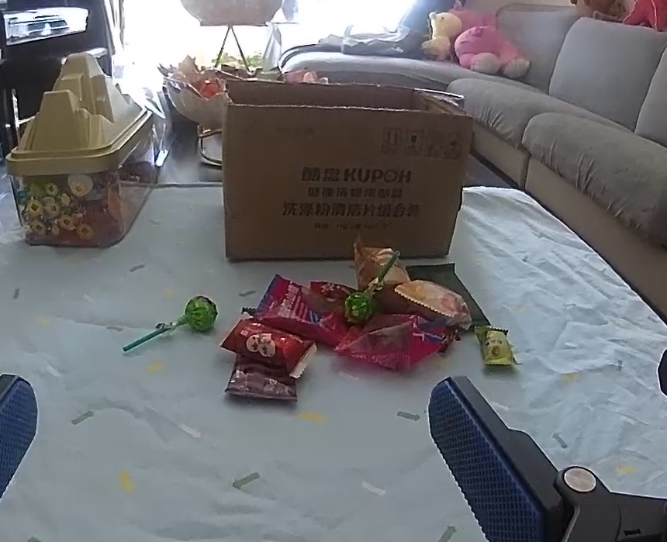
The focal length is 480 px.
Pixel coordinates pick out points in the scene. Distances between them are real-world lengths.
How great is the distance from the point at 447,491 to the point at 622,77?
2028 millimetres

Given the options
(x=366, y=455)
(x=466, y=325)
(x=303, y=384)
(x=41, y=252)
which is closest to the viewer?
(x=366, y=455)

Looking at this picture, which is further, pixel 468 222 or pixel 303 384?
pixel 468 222

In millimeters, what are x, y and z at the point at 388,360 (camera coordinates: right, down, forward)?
(40, 63, 331)

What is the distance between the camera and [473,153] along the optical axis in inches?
75.29

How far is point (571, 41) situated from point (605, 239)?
1373mm

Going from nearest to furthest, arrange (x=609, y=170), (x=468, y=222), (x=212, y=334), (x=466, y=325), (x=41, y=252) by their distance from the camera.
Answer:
(x=212, y=334) < (x=466, y=325) < (x=41, y=252) < (x=468, y=222) < (x=609, y=170)

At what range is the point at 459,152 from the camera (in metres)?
0.434

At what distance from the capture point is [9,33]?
1287mm

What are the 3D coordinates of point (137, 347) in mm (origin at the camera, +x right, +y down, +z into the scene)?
(-140, 58, 324)

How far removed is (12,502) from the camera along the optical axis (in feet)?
0.629

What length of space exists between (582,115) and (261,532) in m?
1.893

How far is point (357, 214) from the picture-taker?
44.6 cm

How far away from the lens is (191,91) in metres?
0.632

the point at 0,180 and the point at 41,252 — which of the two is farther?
the point at 0,180

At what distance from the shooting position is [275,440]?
270mm

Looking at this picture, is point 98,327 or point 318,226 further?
point 318,226

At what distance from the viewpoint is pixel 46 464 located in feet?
0.722

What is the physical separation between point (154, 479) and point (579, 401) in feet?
0.974

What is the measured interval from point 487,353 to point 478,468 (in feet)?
0.907

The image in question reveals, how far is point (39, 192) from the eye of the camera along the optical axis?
0.405 meters

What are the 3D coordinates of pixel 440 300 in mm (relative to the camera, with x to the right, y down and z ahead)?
(79, 22, 342)

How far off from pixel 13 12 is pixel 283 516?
1.895 meters
